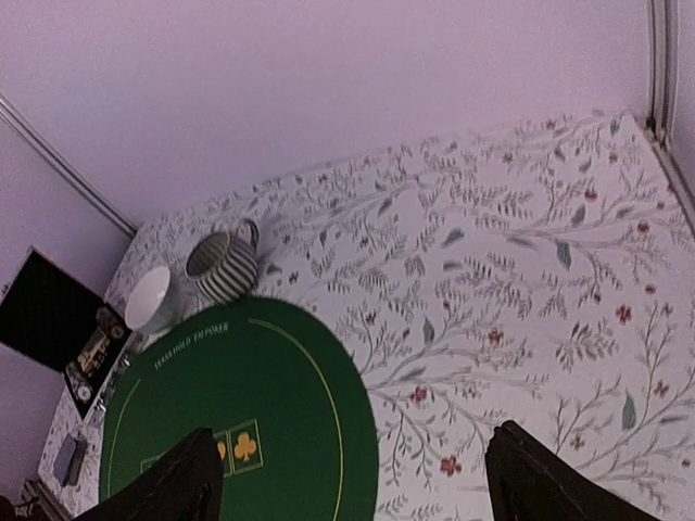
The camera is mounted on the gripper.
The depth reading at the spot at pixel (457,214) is 434 mm.
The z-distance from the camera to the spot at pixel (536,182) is 404 mm.
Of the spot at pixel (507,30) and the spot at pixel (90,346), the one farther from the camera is the spot at pixel (90,346).
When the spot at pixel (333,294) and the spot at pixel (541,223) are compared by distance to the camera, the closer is the spot at pixel (541,223).
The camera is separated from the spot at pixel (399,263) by 431 mm.
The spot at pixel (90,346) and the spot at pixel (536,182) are 836 mm apart.
